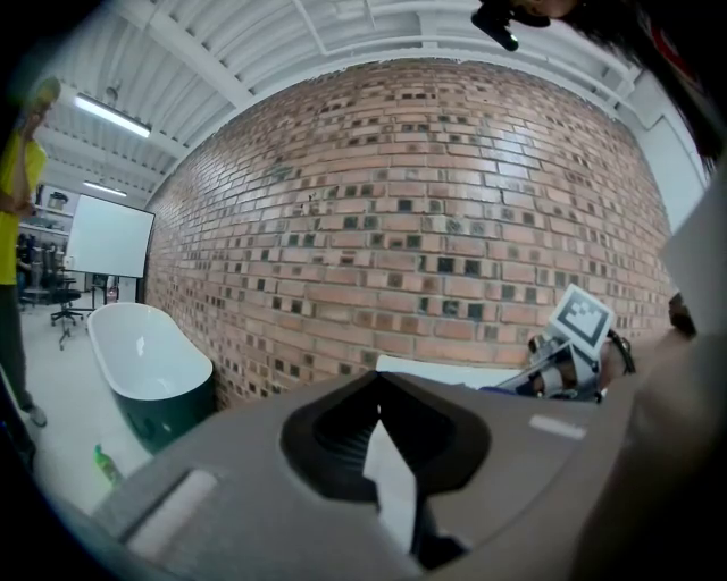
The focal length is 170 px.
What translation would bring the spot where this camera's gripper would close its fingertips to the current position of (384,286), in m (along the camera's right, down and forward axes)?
(0.032, -0.059, 0.390)

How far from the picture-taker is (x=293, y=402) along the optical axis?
6.5 cm

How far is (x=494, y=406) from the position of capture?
5.3 cm

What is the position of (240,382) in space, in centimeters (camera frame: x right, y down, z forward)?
(-62.3, 45.3, 63.8)

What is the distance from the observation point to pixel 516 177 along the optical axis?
0.404 meters

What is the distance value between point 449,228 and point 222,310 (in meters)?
1.023

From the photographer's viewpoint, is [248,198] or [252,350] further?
[248,198]

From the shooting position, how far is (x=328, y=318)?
0.538 metres

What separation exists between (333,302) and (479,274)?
0.446 meters

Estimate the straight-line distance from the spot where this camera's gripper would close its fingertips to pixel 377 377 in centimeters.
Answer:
1.1

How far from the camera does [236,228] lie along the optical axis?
0.680 m

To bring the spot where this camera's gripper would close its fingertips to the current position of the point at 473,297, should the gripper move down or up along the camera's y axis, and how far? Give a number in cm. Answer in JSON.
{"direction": "up", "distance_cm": 2.7}

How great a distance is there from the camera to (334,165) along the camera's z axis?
0.564 meters

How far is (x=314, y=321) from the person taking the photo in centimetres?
55.1

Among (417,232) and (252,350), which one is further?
(252,350)

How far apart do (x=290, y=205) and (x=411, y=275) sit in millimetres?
536

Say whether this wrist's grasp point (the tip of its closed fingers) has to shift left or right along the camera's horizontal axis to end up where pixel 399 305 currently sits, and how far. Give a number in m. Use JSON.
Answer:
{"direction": "right", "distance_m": 0.073}

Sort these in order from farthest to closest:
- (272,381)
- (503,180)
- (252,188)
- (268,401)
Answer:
(252,188)
(272,381)
(503,180)
(268,401)

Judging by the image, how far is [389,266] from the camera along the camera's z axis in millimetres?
499

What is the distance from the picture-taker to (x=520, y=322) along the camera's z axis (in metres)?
0.397

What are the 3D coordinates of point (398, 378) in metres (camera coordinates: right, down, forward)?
(0.016, 0.054, 0.094)

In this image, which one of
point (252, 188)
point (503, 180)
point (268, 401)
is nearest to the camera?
point (268, 401)

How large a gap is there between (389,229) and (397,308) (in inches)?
9.34

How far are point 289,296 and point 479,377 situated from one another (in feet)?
2.167

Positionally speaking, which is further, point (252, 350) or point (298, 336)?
point (252, 350)

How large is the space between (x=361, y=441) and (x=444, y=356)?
1.442 feet

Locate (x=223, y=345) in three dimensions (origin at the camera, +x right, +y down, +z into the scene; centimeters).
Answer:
(-73.6, 28.6, 67.4)
